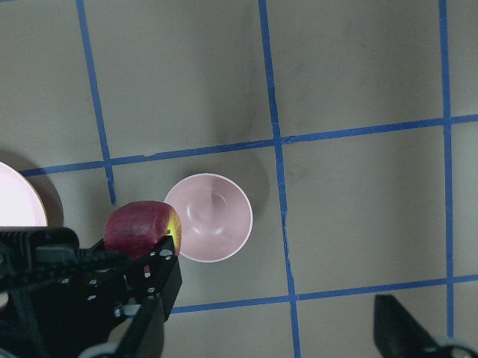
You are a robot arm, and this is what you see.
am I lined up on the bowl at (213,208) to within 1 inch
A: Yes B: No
B
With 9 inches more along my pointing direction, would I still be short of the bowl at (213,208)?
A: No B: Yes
B
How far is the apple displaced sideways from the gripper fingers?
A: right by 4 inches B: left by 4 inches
B
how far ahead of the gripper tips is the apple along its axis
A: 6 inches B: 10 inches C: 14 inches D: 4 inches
A
